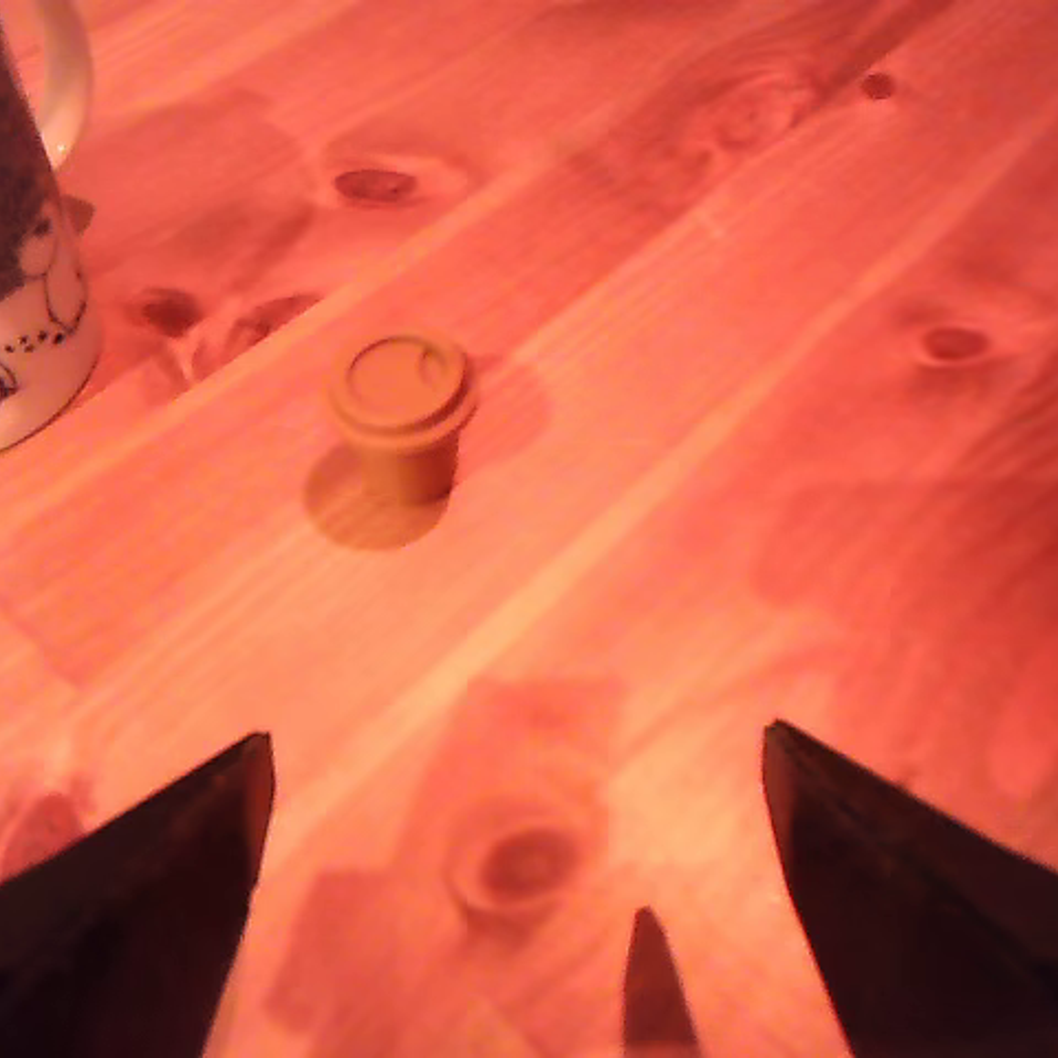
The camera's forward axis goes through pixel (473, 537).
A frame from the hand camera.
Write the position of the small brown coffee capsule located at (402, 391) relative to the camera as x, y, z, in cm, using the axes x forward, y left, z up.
(18.9, 1.4, 2.8)
